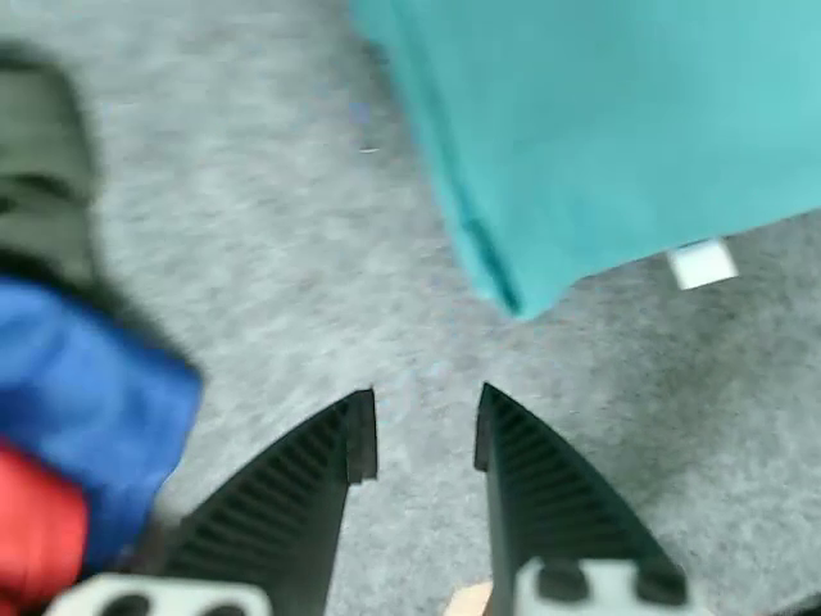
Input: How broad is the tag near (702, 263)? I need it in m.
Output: about 0.020 metres
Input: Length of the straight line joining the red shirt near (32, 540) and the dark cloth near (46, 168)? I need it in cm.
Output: about 11.8 centimetres
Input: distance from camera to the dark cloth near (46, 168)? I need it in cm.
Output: about 16.9 centimetres
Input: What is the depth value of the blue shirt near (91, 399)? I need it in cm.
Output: about 19.0 centimetres
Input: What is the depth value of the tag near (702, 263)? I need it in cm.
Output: about 19.8 centimetres
